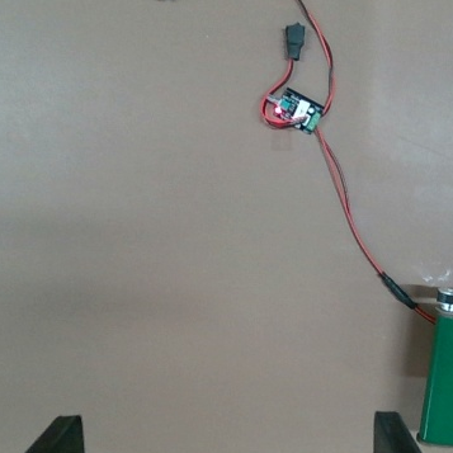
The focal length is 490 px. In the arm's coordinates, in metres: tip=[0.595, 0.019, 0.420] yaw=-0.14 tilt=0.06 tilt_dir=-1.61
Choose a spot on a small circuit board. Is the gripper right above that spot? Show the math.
Small circuit board: at (293, 109)
Where the gripper would land: (252, 237)
Offset right in the picture ≈ 0.050 m
Offset up in the picture ≈ 0.146 m
Picture right, in the arm's axes = (cos(yaw), sin(yaw)) = (cos(-0.14), sin(-0.14)) = (0.990, -0.140)
Picture up, in the arm's axes = (-sin(yaw), cos(yaw)) = (0.140, 0.990)
Move = offset right × picture right + offset up × picture up = 0.050 × (0.990, -0.140) + 0.146 × (0.140, 0.990) = (0.070, 0.138) m
Goal = tip + move = (0.595, 0.019) + (0.070, 0.138) = (0.665, 0.157) m
Distance to move = √(0.070² + 0.138²) = 0.155 m
Lined up (within 0.02 m)? 0.155 ≥ 0.02, so no
